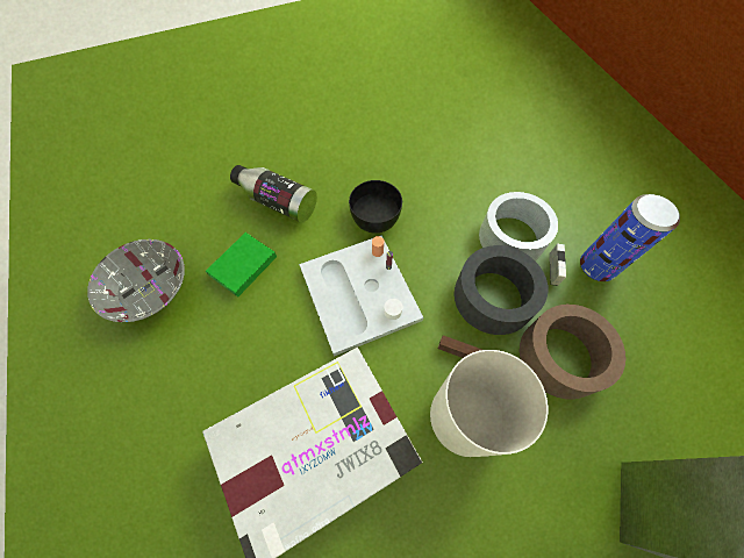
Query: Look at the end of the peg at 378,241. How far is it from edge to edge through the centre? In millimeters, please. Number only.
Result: 17
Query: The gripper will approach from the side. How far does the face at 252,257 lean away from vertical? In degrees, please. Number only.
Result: 90
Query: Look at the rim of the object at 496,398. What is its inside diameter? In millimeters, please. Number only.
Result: 90
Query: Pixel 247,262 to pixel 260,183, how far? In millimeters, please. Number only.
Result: 120
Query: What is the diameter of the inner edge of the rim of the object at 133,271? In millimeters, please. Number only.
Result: 119
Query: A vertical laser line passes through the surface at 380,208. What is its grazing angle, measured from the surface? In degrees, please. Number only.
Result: 90
